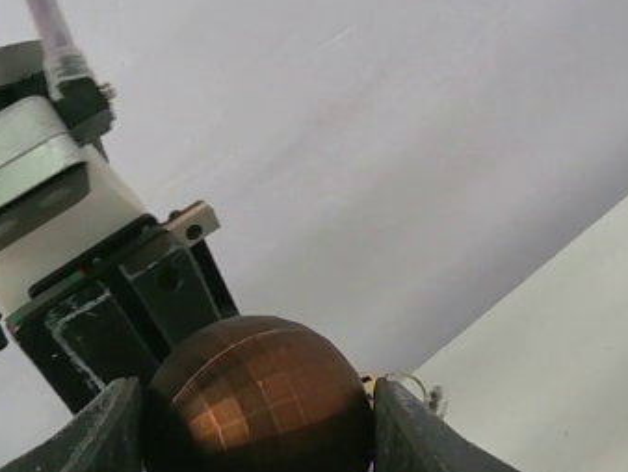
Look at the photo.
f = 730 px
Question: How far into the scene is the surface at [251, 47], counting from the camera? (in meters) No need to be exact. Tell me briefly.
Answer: Seen from the camera, the surface at [251, 47] lies at a depth of 0.72m.

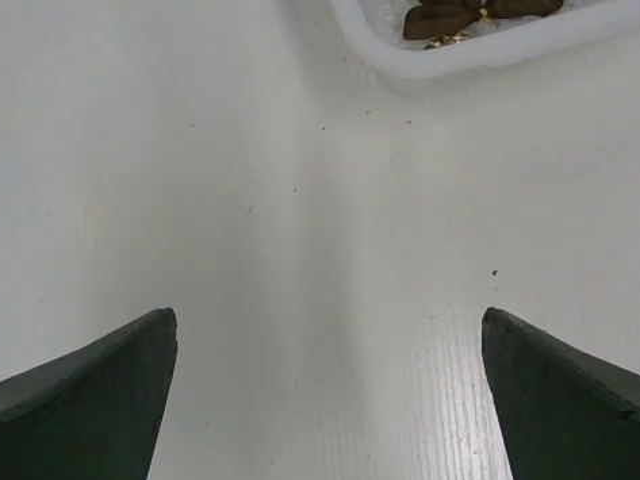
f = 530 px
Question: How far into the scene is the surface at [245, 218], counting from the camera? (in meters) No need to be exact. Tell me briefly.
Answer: Seen from the camera, the surface at [245, 218] lies at a depth of 0.35m.

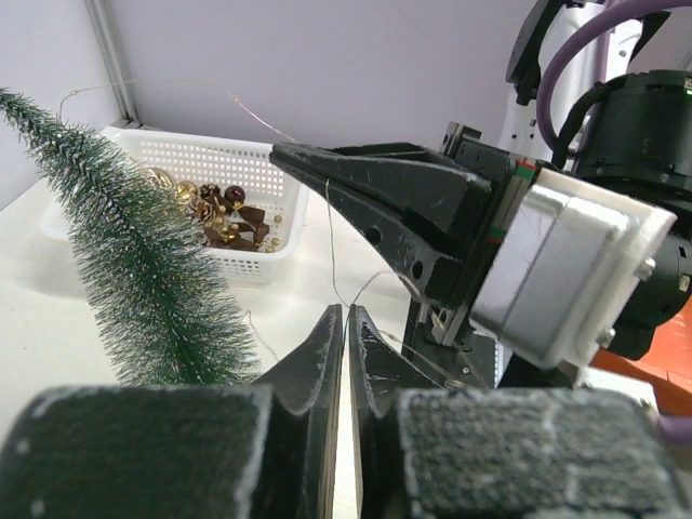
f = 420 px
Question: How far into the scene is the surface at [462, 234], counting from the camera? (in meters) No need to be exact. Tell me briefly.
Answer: Seen from the camera, the surface at [462, 234] lies at a depth of 0.16m.

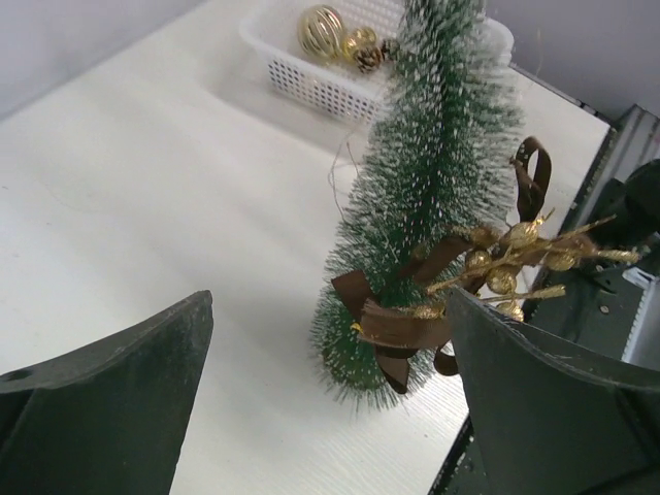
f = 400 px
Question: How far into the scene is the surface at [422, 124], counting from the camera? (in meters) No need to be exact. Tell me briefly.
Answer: Seen from the camera, the surface at [422, 124] lies at a depth of 0.21m.

